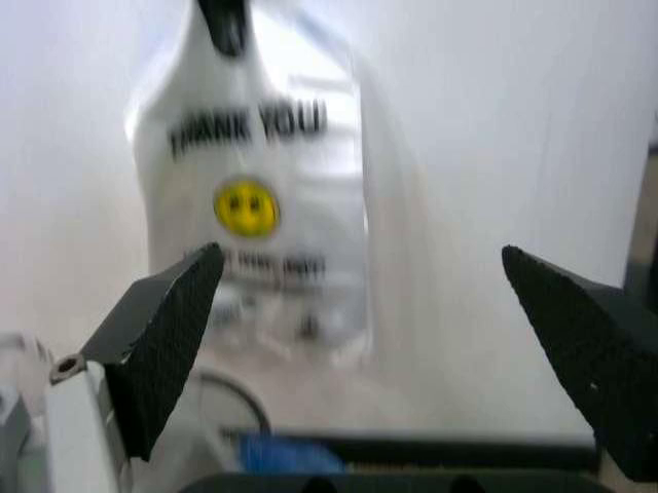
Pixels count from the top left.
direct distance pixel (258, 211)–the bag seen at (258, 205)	5 mm
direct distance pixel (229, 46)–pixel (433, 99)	259 mm
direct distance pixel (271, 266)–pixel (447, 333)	268 mm
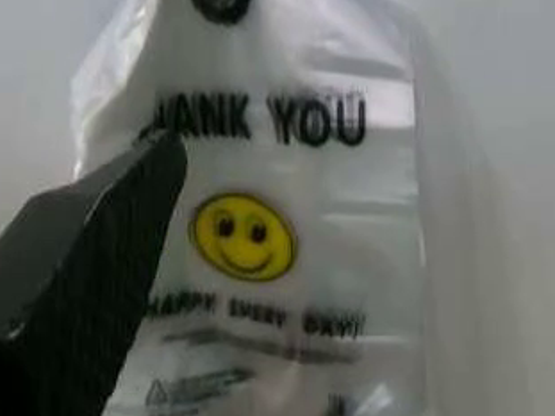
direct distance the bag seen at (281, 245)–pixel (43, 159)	241 mm
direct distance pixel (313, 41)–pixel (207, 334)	243 mm
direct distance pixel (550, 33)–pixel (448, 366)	261 mm
